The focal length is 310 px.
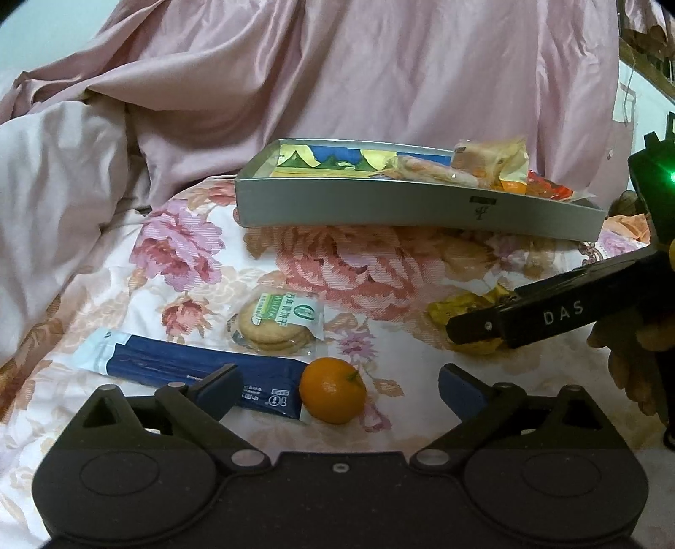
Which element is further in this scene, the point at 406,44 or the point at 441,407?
the point at 406,44

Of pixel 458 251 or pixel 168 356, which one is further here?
pixel 458 251

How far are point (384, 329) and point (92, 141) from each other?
0.337m

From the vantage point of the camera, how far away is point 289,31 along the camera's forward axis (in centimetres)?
34.1

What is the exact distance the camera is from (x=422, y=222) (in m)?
0.223

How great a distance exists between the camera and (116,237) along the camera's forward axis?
0.291 metres

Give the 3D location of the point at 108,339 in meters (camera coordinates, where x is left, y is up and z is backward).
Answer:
(0.163, -0.034, -0.175)

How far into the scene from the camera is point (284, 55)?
362 millimetres

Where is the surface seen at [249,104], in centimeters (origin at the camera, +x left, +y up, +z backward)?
(12.9, 26.3, -37.7)

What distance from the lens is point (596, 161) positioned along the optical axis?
1.755 feet

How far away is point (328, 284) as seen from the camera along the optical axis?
10.24 inches

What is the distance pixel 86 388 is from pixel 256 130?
41.2 cm

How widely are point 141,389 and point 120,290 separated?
0.448ft

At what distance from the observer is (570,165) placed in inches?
20.99

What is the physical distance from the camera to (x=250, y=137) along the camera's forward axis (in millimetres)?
423

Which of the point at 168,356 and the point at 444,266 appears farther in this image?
the point at 444,266

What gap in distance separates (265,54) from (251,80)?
5.2 centimetres

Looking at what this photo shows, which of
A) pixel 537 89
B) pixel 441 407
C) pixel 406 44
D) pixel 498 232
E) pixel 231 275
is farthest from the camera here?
pixel 537 89

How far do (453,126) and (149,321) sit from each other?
1.859 ft

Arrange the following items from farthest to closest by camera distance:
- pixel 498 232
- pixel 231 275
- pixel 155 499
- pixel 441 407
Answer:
pixel 231 275, pixel 498 232, pixel 441 407, pixel 155 499

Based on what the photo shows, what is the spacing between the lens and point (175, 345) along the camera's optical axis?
0.590ft

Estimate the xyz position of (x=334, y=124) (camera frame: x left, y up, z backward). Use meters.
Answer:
(0.012, 0.293, -0.502)

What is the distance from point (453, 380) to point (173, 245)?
25.0 cm
